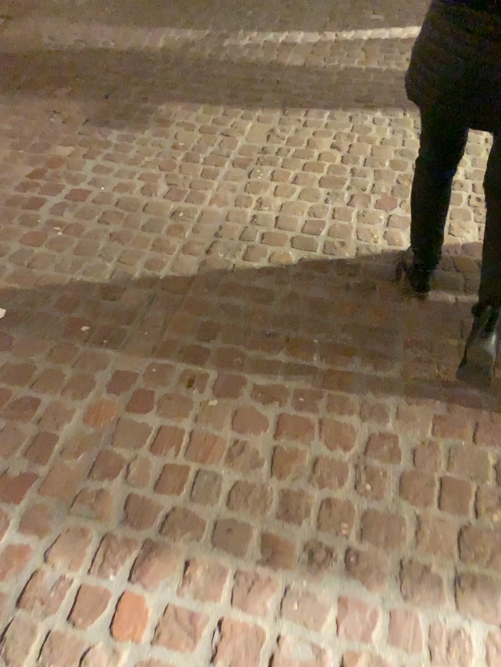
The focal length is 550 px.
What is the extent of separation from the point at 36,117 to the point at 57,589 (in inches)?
97.5

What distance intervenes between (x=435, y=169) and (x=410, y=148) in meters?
1.18

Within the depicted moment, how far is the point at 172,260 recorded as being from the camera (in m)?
2.04

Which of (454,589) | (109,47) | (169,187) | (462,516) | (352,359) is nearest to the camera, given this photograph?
(454,589)

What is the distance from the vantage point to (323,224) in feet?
7.25

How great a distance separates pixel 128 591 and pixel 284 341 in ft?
2.75

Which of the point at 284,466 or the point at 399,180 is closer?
the point at 284,466

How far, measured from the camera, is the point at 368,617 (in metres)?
1.15

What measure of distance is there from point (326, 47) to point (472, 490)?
124 inches

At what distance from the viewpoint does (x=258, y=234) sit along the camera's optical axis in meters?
2.16

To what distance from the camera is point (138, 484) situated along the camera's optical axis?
1383mm

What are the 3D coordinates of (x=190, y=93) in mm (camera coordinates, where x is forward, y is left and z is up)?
(3131, 333, 1318)

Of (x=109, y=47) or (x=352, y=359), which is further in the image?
(x=109, y=47)

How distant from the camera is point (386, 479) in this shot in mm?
1382

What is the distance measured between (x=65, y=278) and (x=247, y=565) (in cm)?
120

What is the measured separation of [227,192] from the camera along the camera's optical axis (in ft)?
7.84

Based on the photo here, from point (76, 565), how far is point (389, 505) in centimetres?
74

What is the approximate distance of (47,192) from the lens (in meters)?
2.37

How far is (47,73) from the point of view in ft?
10.9

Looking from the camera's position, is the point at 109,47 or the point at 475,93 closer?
the point at 475,93

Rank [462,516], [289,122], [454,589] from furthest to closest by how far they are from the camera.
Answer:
[289,122] > [462,516] > [454,589]

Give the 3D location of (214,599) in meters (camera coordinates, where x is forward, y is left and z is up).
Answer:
(1.18, 0.08, -0.58)

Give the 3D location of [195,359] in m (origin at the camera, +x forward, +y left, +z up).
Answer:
(1.68, 0.16, -0.10)
